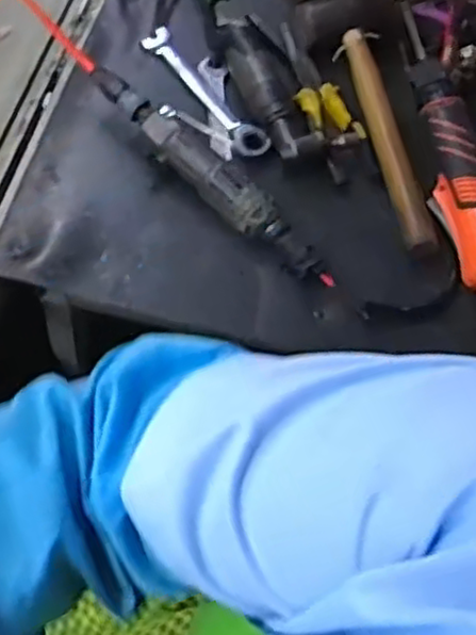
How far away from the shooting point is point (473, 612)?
20.3 centimetres

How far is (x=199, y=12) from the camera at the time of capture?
0.757 metres

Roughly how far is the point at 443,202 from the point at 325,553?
45.5cm

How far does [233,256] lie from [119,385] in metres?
0.333

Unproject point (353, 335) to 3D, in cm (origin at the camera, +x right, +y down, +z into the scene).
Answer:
(9.0, 1.1, 61.8)

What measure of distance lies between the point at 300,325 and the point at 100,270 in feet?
0.569

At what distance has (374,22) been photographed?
2.398ft

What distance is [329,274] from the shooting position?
0.622m

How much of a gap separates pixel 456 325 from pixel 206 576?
0.396 metres

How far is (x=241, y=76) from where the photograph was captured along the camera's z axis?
0.699m

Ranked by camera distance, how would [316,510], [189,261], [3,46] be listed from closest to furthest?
[316,510]
[189,261]
[3,46]

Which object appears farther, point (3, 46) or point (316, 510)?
point (3, 46)

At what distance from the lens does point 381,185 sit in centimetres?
67.0

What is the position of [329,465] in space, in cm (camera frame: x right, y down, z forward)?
(2.9, 4.7, 25.9)

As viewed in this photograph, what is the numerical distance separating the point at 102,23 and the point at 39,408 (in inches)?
22.12

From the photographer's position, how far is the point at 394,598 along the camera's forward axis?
216mm

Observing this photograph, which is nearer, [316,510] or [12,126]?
[316,510]

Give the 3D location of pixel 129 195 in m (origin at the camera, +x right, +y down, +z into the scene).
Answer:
(-0.098, -0.110, 0.641)

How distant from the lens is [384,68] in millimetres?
723

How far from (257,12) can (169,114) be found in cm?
18.7

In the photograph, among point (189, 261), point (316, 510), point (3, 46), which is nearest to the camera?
point (316, 510)

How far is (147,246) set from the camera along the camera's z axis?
2.045 ft
